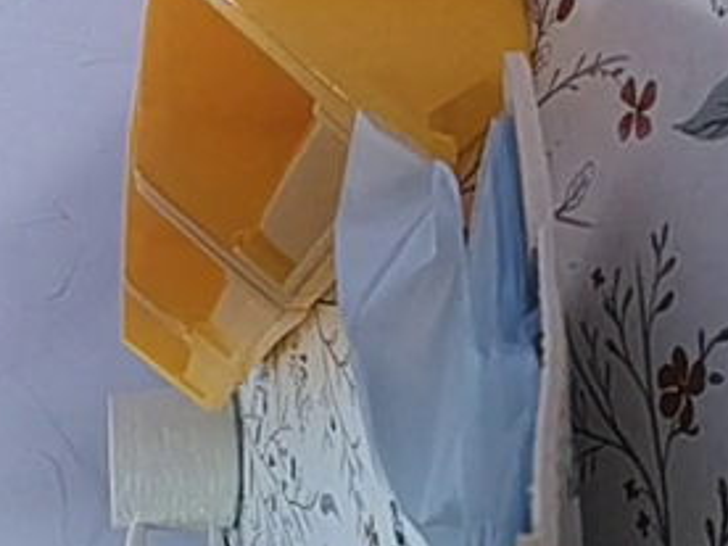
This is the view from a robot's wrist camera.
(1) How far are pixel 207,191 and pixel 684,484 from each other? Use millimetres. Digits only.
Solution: 176
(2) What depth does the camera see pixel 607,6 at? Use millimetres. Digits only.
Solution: 160
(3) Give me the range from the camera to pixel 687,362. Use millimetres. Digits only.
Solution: 132
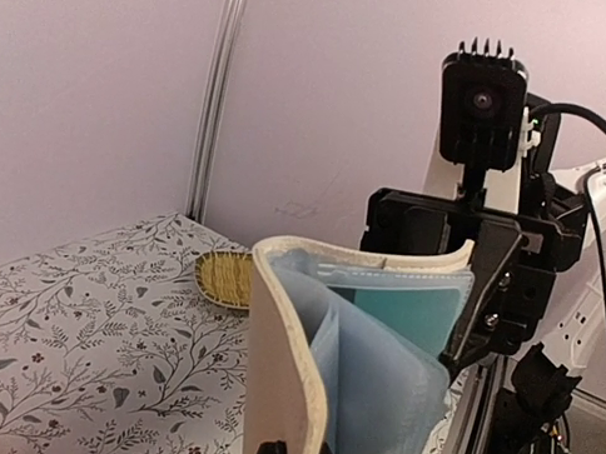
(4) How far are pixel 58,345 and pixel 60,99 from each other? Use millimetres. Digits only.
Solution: 384
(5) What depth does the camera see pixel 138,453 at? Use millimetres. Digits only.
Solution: 379
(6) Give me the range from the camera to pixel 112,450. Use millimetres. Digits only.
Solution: 370
